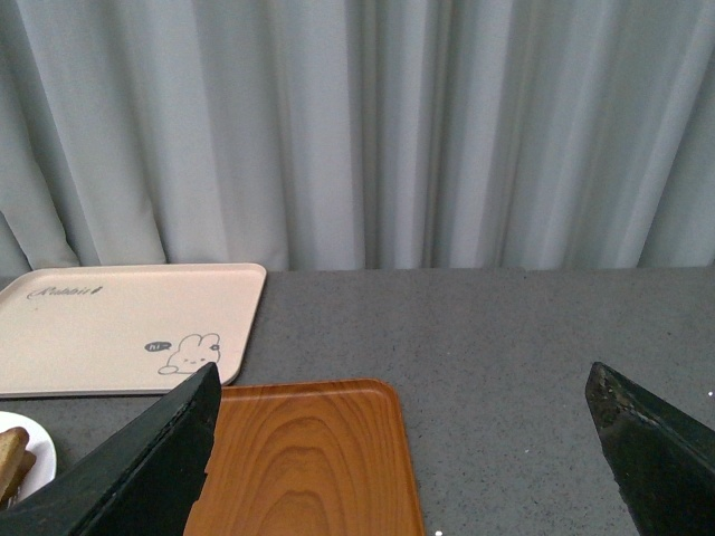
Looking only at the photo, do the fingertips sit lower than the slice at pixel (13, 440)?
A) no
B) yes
A
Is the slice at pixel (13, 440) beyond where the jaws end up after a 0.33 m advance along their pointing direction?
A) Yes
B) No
B
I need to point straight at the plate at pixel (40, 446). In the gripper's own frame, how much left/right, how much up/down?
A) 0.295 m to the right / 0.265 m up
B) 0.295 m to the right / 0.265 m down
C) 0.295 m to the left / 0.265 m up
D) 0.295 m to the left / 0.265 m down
D
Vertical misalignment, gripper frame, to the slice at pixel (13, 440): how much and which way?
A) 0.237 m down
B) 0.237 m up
A
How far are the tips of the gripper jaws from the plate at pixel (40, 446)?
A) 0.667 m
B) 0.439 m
B
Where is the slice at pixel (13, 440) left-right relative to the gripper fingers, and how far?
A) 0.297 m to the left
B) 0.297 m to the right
A
